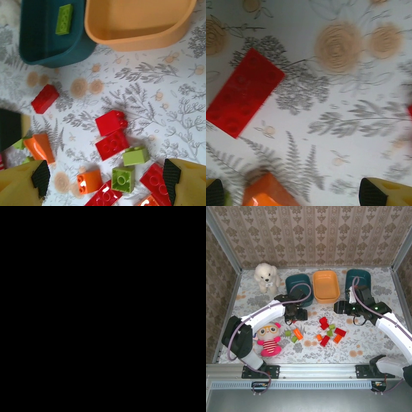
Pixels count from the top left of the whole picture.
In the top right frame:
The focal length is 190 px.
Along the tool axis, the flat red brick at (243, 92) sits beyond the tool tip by 65 millimetres.
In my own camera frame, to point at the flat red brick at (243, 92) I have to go up.
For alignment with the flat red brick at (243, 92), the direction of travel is left.
